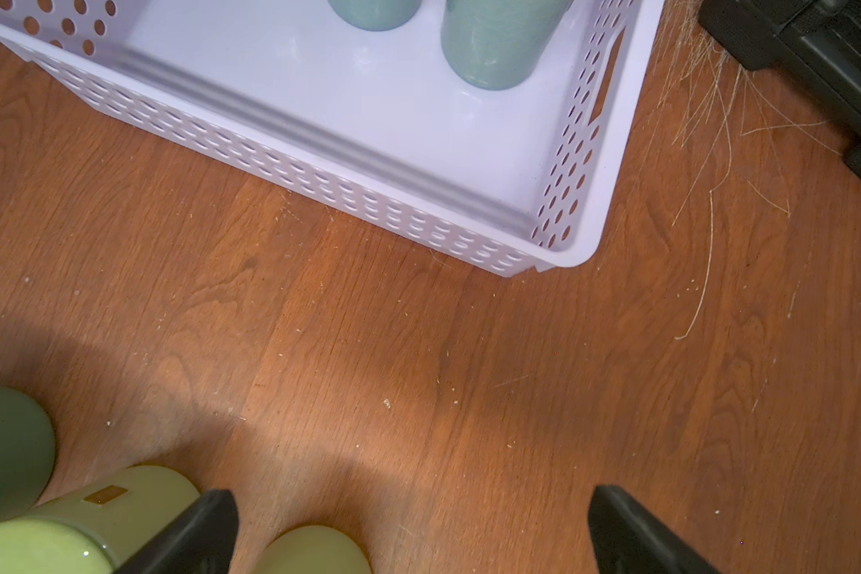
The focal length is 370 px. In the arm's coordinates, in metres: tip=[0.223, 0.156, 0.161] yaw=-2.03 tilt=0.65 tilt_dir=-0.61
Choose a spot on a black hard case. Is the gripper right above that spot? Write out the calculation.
Black hard case: at (851, 76)
Spot straight below the gripper: (393, 426)
Gap right in the image ~ 0.310 m
Gap up in the image ~ 0.220 m
Image right, in the arm's axes = (cos(yaw), sin(yaw)) = (cos(-2.03), sin(-2.03)) = (-0.443, -0.896)
Image up, in the arm's axes = (-sin(yaw), cos(yaw)) = (0.896, -0.443)
Move = gap right * image right + gap up * image up = 0.310 * (-0.443, -0.896) + 0.220 * (0.896, -0.443) = (0.060, -0.375) m
Target = tip + move = (0.223, 0.156) + (0.060, -0.375) = (0.283, -0.219) m
Length of the move = sqrt(0.060**2 + (-0.375)**2) = 0.380 m
Lined up (within 0.02 m)? 0.380 >= 0.02, so no
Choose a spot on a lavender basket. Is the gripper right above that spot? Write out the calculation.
Lavender basket: at (389, 162)
Spot straight below the gripper: (393, 426)
Gap right in the image ~ -0.005 m
Gap up in the image ~ 0.168 m
Image right, in the arm's axes = (cos(yaw), sin(yaw)) = (cos(-2.03), sin(-2.03)) = (-0.443, -0.896)
Image up, in the arm's axes = (-sin(yaw), cos(yaw)) = (0.896, -0.443)
Move = gap right * image right + gap up * image up = -0.005 * (-0.443, -0.896) + 0.168 * (0.896, -0.443) = (0.153, -0.070) m
Target = tip + move = (0.223, 0.156) + (0.153, -0.070) = (0.376, 0.086) m
Length of the move = sqrt(0.153**2 + (-0.070)**2) = 0.168 m
Lined up (within 0.02 m)? 0.168 >= 0.02, so no
